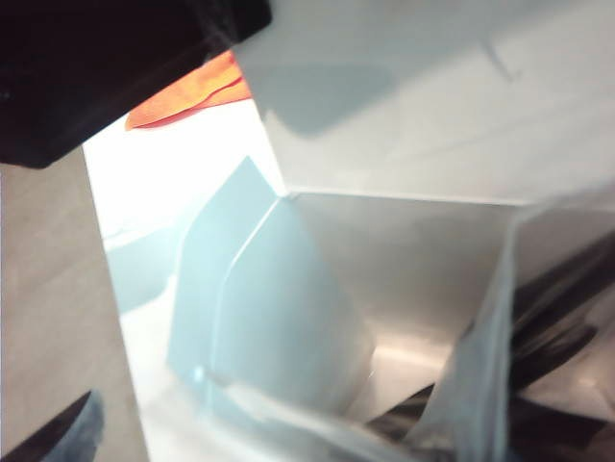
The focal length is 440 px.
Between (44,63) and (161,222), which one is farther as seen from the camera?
(161,222)

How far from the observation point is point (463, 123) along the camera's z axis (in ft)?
0.364

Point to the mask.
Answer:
[538,326]

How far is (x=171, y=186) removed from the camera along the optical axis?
453 mm

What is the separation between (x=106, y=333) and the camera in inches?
53.51

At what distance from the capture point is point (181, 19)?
0.103 meters

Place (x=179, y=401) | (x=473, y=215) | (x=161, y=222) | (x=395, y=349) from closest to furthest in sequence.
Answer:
1. (x=473, y=215)
2. (x=395, y=349)
3. (x=179, y=401)
4. (x=161, y=222)

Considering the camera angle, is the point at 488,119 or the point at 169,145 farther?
the point at 169,145

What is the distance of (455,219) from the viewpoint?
0.491 ft

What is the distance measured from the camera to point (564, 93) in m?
0.100

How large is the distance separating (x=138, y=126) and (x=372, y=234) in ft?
1.481

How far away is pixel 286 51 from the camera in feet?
0.348

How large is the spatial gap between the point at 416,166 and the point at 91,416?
0.339ft

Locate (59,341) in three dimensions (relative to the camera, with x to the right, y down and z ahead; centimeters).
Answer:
(-81.3, 35.7, 140.6)

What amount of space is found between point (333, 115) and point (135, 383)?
296 mm

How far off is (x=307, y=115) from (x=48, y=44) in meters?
0.069

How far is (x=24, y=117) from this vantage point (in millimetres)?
123

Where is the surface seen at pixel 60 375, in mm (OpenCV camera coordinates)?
(-768, 443, 1331)
